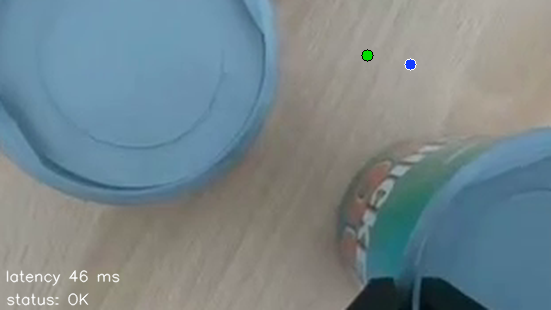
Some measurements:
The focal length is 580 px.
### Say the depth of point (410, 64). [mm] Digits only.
175

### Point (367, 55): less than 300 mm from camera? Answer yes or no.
Yes

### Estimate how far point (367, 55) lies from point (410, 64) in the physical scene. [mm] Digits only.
13

